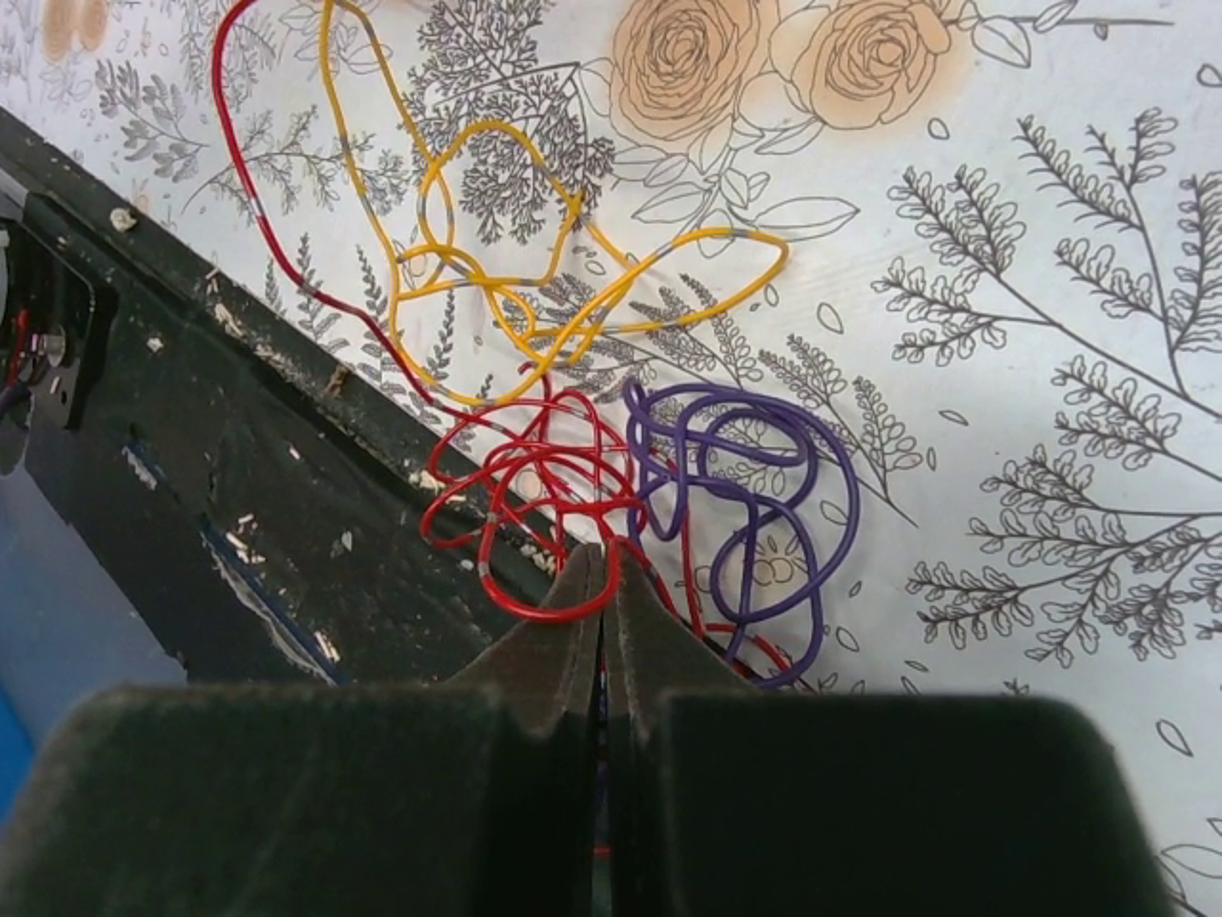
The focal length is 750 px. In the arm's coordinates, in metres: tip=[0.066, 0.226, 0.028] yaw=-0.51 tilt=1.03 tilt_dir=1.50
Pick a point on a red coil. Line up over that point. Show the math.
Red coil: at (545, 480)
Going straight down, the gripper lands at: (654, 555)
Gap right in the picture ≈ -0.031 m
Gap up in the picture ≈ 0.016 m
Picture right, in the arm's axes = (cos(yaw), sin(yaw)) = (cos(-0.51), sin(-0.51)) = (0.873, -0.488)
Picture up, in the arm's axes = (-sin(yaw), cos(yaw)) = (0.488, 0.873)
Move = gap right × picture right + gap up × picture up = -0.031 × (0.873, -0.488) + 0.016 × (0.488, 0.873) = (-0.019, 0.029) m
Goal = tip + move = (0.066, 0.226) + (-0.019, 0.029) = (0.047, 0.255) m
Length of the move = √((-0.019)² + 0.029²) = 0.035 m
Lined up before moving (within 0.02 m)? 0.035 ≥ 0.02, so no
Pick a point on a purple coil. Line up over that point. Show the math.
Purple coil: at (745, 488)
Going straight down, the gripper lands at: (654, 555)
Gap right in the picture ≈ 0.022 m
Gap up in the picture ≈ 0.014 m
Picture right, in the arm's axes = (cos(yaw), sin(yaw)) = (cos(-0.51), sin(-0.51)) = (0.873, -0.488)
Picture up, in the arm's axes = (-sin(yaw), cos(yaw)) = (0.488, 0.873)
Move = gap right × picture right + gap up × picture up = 0.022 × (0.873, -0.488) + 0.014 × (0.488, 0.873) = (0.026, 0.001) m
Goal = tip + move = (0.066, 0.226) + (0.026, 0.001) = (0.092, 0.227) m
Length of the move = √(0.026² + 0.001²) = 0.026 m
Lined up before moving (within 0.02 m)? 0.026 ≥ 0.02, so no
